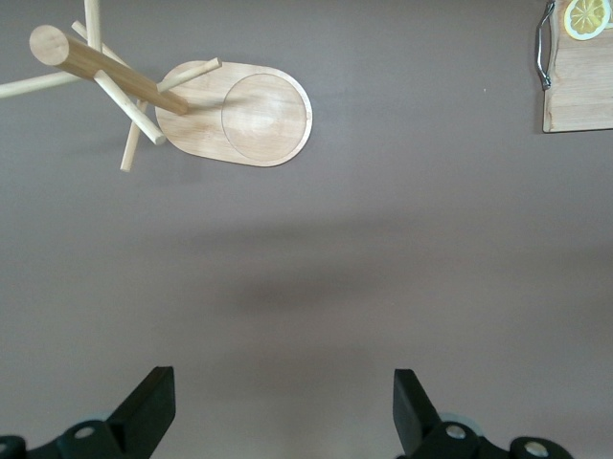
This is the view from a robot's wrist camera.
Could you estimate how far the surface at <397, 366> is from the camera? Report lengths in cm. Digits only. 61.7
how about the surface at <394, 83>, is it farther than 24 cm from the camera yes
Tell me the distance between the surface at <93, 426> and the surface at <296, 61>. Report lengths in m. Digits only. 0.505
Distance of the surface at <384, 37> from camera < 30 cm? no
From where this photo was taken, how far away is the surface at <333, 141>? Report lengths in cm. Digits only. 53.7
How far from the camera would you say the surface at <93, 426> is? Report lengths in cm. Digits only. 10.6
